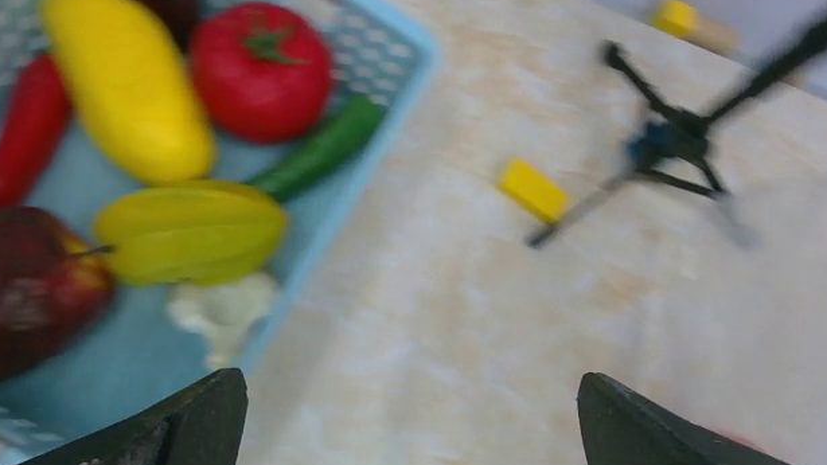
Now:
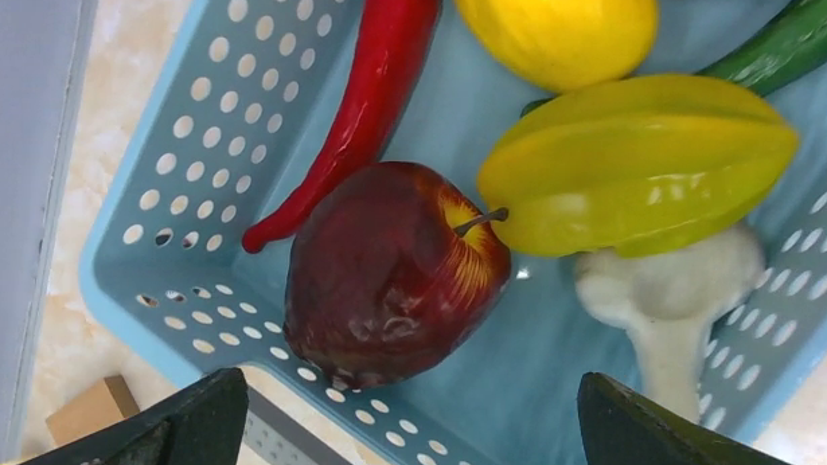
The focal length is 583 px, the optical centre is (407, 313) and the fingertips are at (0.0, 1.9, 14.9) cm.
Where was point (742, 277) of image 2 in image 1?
[267, 298]
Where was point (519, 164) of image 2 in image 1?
[124, 213]
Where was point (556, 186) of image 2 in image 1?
[148, 228]
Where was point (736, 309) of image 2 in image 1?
[265, 320]
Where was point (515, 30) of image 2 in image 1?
[126, 141]
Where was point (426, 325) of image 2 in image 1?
[48, 313]
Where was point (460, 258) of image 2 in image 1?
[77, 270]
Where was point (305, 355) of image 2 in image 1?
out of view
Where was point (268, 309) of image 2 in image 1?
out of view
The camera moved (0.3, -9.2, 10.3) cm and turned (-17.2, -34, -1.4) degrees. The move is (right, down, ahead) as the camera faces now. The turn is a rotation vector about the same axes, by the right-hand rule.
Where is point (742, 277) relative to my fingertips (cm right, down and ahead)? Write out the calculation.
Match in image 1: (267, 298)
Lens distortion: small
Without the rotation = (267, 298) rotated by (17.2, 34, 1.4) degrees = (633, 107)
Shift in y = 107 - 277 = -170 px
Pixels from centre = 107 - 313 = -206 px
Depth = (focal length · move down - pixels from centre · move ahead) / shift = (583 · (-9.2) - (-206) · 10.3) / (-170) = (-5363.6 - (-2121.8)) / (-170) = -3241.8 / (-170) = 19.1 cm
Right of the camera = (x - centre x) · depth / focal length = (742 - 407) · 19.1 / 583 = 11.0 cm
Down from the camera = (y - centre y) · depth / focal length = (277 - 313) · 19.1 / 583 = -1.2 cm
From the fingertips = (right, down, depth) - fingertips = (11.0, -1.2, 19.1) - (0.0, 1.9, 14.9) = (11.0, -3.1, 4.2) cm
Would closing now pinch that exact spot? no
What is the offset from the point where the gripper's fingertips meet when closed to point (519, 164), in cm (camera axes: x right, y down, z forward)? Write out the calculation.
Match in image 1: (124, 213)
Lens distortion: small
Without the rotation = (124, 213) rotated by (17.2, 34, 1.4) degrees = (489, 29)
Shift in y = 29 - 164 = -135 px
Pixels from centre = 29 - 313 = -284 px
Depth = (focal length · move down - pixels from centre · move ahead) / shift = (583 · (-9.2) - (-284) · 10.3) / (-135) = (-5363.6 - (-2925.2)) / (-135) = -2438.4 / (-135) = 18.1 cm
Right of the camera = (x - centre x) · depth / focal length = (519 - 407) · 18.1 / 583 = 3.5 cm
Down from the camera = (y - centre y) · depth / focal length = (164 - 313) · 18.1 / 583 = -4.6 cm
From the fingertips = (right, down, depth) - fingertips = (3.5, -4.6, 18.1) - (0.0, 1.9, 14.9) = (3.5, -6.5, 3.2) cm
Would closing now pinch that exact spot? no
